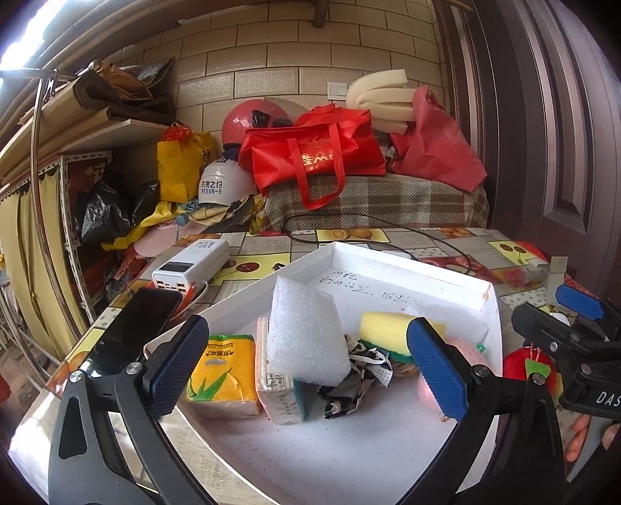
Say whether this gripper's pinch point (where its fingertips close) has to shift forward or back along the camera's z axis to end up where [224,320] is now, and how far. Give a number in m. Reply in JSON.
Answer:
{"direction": "forward", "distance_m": 0.088}

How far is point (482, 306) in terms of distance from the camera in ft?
0.809

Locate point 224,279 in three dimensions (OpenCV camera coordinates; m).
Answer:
(-0.129, 0.040, 0.359)

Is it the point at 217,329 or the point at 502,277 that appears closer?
the point at 217,329

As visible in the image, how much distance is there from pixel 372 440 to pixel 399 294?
0.206 metres

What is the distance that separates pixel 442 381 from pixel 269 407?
0.103 m

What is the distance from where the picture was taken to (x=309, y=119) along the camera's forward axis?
0.636m

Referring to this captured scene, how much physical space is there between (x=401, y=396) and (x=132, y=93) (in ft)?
3.473

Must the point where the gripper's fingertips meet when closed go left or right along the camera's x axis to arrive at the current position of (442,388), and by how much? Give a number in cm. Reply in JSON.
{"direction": "right", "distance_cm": 5.0}

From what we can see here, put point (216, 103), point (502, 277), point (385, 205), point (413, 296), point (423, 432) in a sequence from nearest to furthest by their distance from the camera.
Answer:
point (423, 432) → point (413, 296) → point (502, 277) → point (385, 205) → point (216, 103)

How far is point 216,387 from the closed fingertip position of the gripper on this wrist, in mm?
86

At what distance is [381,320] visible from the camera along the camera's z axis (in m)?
0.177

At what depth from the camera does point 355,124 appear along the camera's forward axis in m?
0.585

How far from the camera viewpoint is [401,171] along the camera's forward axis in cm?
70.8

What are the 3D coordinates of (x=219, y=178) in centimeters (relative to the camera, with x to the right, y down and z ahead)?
(-28.6, -24.7, 71.2)

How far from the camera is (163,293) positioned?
0.264m

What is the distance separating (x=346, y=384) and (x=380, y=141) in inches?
32.80

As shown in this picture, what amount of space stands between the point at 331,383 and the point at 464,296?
0.759 feet

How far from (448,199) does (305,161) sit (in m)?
0.439

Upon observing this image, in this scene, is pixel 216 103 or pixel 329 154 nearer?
pixel 329 154

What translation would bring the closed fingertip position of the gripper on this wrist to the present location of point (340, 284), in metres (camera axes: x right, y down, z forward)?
(0.045, 0.006, 0.197)

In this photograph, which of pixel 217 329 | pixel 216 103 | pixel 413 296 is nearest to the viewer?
pixel 217 329

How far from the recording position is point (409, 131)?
69.8cm

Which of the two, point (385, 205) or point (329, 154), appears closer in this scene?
point (329, 154)

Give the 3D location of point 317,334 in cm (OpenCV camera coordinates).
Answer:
(0.6, 5.2, 14.9)

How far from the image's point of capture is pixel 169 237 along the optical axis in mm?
662

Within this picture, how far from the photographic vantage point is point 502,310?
0.252m
